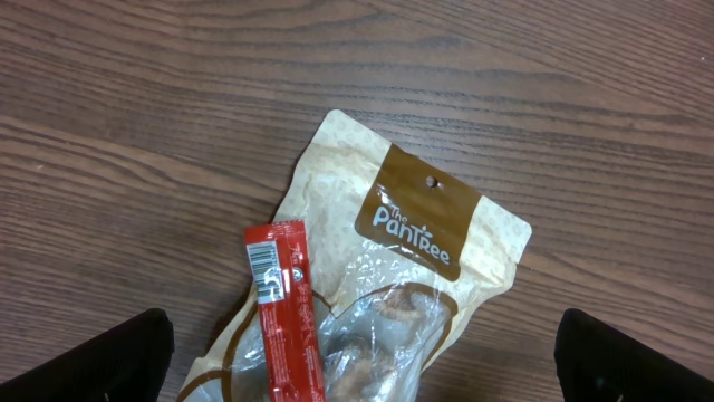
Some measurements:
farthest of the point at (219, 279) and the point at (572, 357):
the point at (219, 279)
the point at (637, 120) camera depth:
25.4 centimeters
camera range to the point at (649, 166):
25.6 centimeters
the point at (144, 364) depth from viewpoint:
8.5 centimeters
